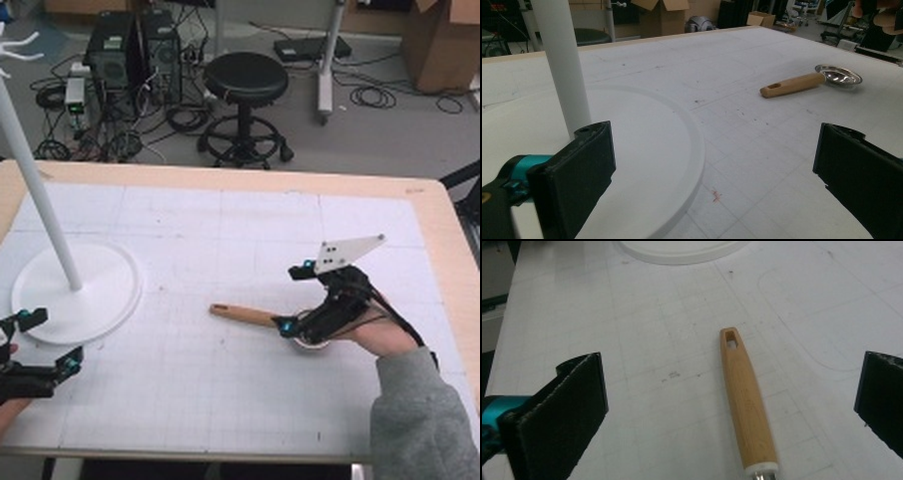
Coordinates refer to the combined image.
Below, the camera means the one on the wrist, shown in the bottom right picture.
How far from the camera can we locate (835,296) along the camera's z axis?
0.252 m

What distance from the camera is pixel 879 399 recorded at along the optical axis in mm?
80

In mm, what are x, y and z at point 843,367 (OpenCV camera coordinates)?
(120, 6, 205)

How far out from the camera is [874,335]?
219 mm

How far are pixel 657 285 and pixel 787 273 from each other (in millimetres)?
145

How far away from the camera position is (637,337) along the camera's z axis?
0.833 ft

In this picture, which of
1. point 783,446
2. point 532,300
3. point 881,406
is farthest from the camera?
point 532,300

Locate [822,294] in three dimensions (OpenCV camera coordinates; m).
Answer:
(0.130, -0.065, 0.255)

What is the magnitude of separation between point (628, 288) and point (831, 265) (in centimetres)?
22.9

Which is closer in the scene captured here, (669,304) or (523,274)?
(669,304)

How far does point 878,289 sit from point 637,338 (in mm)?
242

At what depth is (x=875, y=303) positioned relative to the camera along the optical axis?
0.240 m

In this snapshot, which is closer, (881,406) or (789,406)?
(881,406)

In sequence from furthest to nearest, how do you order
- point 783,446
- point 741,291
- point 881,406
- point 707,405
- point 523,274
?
point 523,274
point 741,291
point 707,405
point 783,446
point 881,406

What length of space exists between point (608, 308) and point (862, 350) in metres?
0.248

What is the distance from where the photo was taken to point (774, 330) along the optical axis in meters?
0.237

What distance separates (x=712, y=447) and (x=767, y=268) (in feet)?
0.687

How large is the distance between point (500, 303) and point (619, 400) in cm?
153.0

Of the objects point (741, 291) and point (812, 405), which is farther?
point (741, 291)

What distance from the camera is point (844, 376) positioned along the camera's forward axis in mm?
201

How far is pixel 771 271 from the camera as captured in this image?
11.33 inches

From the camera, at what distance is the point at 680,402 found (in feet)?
0.678

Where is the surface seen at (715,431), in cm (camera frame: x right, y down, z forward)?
(1.7, 5.0, 18.9)
